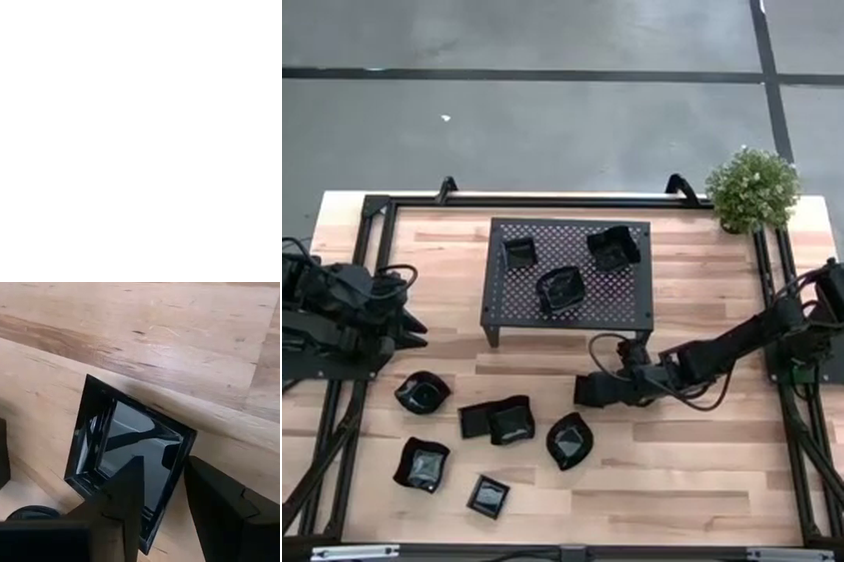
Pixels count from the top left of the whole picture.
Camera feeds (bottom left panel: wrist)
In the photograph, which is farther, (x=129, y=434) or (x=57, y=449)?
(x=57, y=449)

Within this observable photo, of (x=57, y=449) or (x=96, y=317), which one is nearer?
(x=96, y=317)

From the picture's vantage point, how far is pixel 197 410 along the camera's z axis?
10.6cm

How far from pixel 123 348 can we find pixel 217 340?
0.160 ft

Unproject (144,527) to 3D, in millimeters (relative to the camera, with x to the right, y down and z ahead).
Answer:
(2, 46, 110)

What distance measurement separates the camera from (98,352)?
0.138 meters

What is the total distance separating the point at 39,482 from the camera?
0.618ft

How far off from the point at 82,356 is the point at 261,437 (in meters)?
0.105

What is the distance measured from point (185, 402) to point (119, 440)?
0.129ft

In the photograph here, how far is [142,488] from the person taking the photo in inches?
3.51

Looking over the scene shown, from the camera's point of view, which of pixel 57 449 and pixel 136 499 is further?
pixel 57 449

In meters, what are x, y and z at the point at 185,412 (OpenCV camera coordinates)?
(0.020, -0.004, 0.109)

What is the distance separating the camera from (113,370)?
0.434 ft

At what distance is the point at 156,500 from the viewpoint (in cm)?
11.5

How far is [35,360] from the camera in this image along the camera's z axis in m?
0.175

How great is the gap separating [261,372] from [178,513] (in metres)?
0.071

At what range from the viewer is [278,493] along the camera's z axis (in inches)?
3.53

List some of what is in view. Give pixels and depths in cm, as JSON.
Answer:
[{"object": "small square black plate", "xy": [124, 448], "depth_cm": 12.4}]
